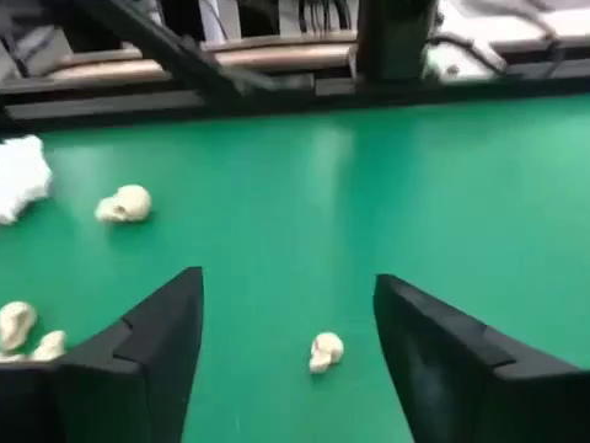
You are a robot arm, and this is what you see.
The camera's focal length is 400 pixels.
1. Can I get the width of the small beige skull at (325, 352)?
Roughly 15 millimetres.
